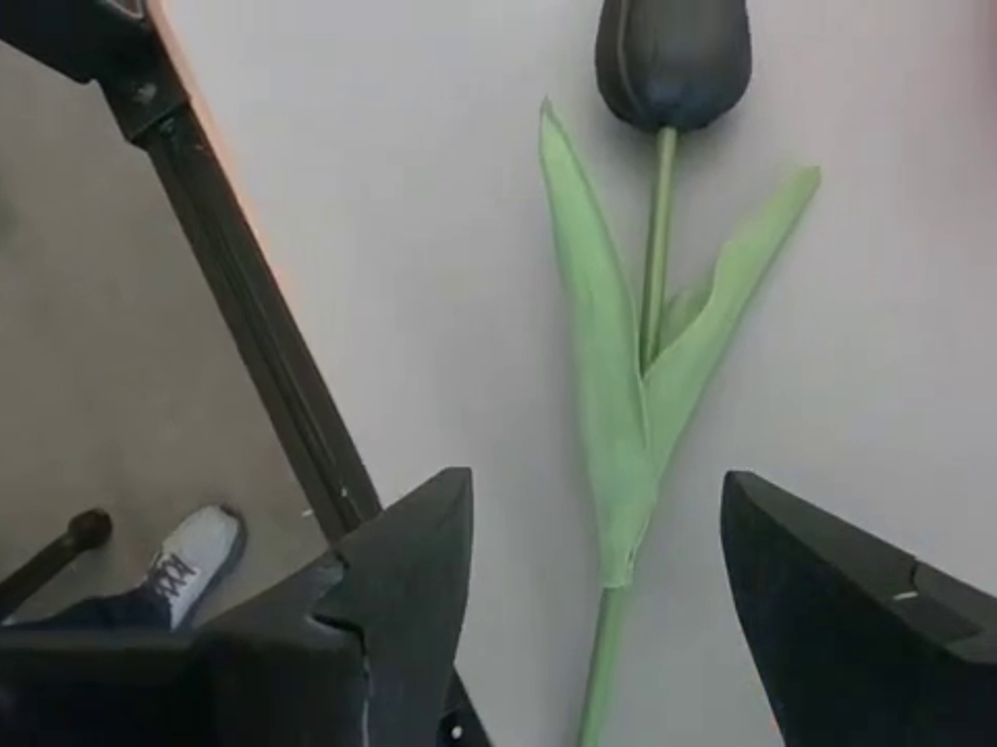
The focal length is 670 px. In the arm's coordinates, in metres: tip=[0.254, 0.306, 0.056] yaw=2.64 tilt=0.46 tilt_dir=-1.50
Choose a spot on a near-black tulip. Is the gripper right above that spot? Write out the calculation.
Near-black tulip: at (674, 50)
Where the gripper would land: (632, 467)
Gap right in the image ≈ 0.010 m
Gap up in the image ≈ 0.089 m
Image right, in the arm's axes = (cos(yaw), sin(yaw)) = (cos(2.64), sin(2.64)) = (-0.877, 0.481)
Image up, in the arm's axes = (-sin(yaw), cos(yaw)) = (-0.481, -0.877)
Move = gap right × image right + gap up × image up = 0.010 × (-0.877, 0.481) + 0.089 × (-0.481, -0.877) = (-0.052, -0.073) m
Target = tip + move = (0.254, 0.306) + (-0.052, -0.073) = (0.202, 0.233) m
Distance to move = √((-0.052)² + (-0.073)²) = 0.090 m
Lined up (within 0.02 m)? 0.090 ≥ 0.02, so no
